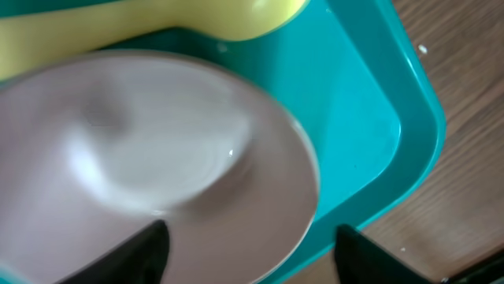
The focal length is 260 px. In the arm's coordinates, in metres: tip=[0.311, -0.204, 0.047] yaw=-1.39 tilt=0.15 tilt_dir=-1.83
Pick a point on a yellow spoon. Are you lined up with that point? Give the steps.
Yellow spoon: at (44, 36)
Spot straight below the gripper: (240, 170)
Gap right in the picture ≈ -0.070 m
Gap up in the picture ≈ 0.065 m
Picture right, in the arm's axes = (cos(yaw), sin(yaw)) = (cos(-1.39), sin(-1.39)) = (0.180, -0.984)
Picture up, in the arm's axes = (-sin(yaw), cos(yaw)) = (0.984, 0.180)
Move = gap right × picture right + gap up × picture up = -0.070 × (0.180, -0.984) + 0.065 × (0.984, 0.180) = (0.051, 0.081) m
Target = tip + move = (0.311, -0.204) + (0.051, 0.081) = (0.362, -0.123) m
Length of the move = √(0.051² + 0.081²) = 0.096 m
Lined up (within 0.02 m)? 0.096 ≥ 0.02, so no
